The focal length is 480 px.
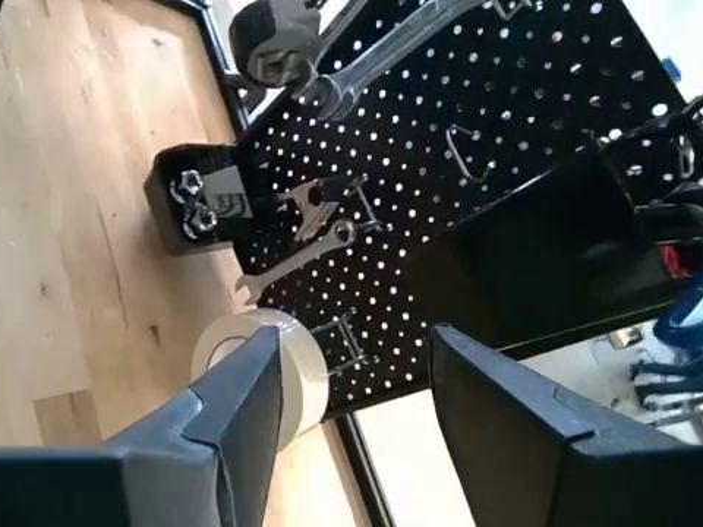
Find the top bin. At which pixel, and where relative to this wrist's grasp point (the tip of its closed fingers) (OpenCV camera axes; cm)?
(541,240), offset (10.1, -3.1, 15.8)

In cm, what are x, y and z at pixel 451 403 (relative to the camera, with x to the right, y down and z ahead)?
(1.9, 2.7, 9.3)

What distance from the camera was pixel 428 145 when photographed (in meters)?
0.389

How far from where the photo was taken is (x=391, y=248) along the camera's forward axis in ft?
1.379

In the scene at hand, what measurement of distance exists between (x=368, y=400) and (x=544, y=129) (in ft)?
0.891

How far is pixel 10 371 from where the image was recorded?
0.336 metres

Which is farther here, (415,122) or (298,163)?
(298,163)

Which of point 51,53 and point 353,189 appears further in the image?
point 51,53

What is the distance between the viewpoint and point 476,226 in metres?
0.289

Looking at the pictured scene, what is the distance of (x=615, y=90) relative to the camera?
0.308 metres

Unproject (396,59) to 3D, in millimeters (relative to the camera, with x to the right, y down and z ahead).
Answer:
(28, -132, 309)

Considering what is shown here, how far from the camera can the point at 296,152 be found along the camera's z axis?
45.7cm

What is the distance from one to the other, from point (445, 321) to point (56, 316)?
315mm

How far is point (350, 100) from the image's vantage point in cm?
33.2

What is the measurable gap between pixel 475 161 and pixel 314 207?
0.133 meters

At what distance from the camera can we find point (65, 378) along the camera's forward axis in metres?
0.364

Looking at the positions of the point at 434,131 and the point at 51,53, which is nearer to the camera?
the point at 434,131

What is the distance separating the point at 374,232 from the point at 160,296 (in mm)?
223
